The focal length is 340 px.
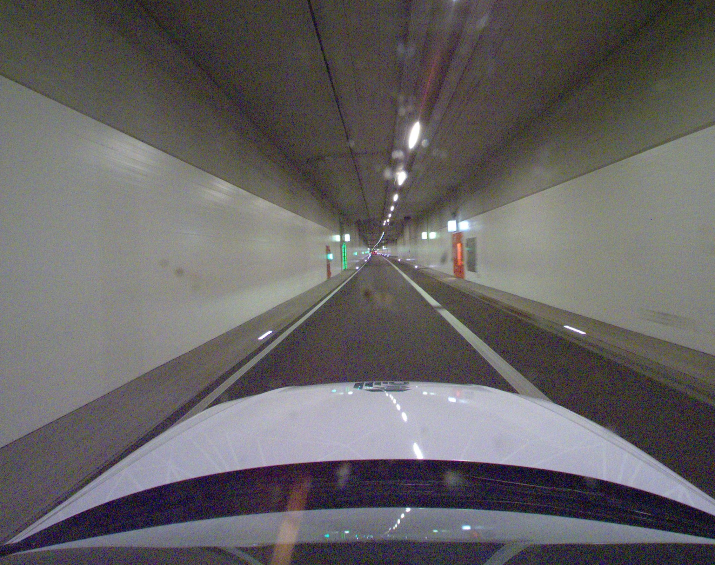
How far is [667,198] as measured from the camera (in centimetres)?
481

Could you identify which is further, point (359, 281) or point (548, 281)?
point (359, 281)

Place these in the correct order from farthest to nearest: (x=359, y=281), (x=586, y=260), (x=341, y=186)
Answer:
1. (x=359, y=281)
2. (x=341, y=186)
3. (x=586, y=260)

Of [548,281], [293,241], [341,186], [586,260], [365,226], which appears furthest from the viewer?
[365,226]

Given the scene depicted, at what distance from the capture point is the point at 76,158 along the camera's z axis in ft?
11.8

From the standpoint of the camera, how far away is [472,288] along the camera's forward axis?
13.4 metres

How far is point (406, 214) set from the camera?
32001mm

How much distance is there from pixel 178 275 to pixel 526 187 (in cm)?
910

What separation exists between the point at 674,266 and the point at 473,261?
35.3 feet

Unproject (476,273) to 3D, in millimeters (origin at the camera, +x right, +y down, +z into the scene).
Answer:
(5489, -395, 15286)

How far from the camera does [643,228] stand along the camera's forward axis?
533 cm

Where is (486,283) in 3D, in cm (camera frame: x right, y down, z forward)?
(542, 3, 1403)

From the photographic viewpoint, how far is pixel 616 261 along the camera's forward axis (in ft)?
19.8

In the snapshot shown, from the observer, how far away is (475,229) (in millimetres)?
14914

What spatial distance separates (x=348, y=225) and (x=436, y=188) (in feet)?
58.5

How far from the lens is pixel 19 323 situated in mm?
3121

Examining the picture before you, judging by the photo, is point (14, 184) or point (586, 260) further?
point (586, 260)

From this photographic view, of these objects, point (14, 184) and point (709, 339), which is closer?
point (14, 184)

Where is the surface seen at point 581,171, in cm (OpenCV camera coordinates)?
(479, -233, 682)

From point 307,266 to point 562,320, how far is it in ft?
33.0

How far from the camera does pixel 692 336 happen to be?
4.67 meters

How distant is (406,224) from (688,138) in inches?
1870

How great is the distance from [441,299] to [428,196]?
40.0 feet
